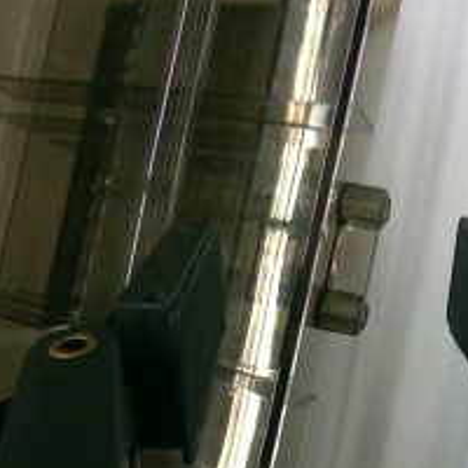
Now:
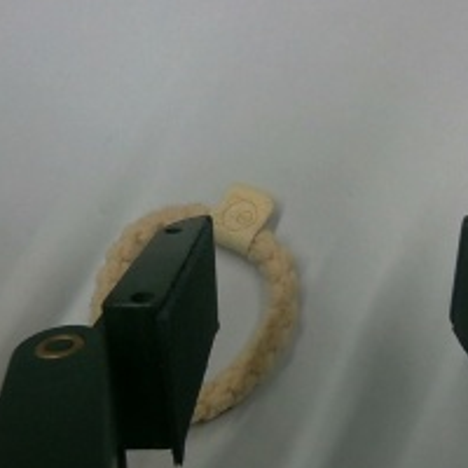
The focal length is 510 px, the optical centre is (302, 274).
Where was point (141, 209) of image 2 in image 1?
out of view
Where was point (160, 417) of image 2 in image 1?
on the gripper
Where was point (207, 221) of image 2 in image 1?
on the gripper
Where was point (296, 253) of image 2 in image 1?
out of view
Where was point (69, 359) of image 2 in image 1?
on the gripper
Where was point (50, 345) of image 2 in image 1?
on the gripper
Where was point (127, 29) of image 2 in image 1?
out of view
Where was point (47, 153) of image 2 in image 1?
out of view
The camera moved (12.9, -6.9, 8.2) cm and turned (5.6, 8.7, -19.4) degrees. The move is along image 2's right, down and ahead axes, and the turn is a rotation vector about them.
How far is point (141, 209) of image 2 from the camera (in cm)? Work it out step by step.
Match in image 1: out of view, so can't triangulate
Depth by eye ≈ 14.5 cm
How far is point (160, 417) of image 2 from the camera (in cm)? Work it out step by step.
Match in image 1: it moves with the camera, so can't triangulate
Depth by eye ≈ 7.8 cm
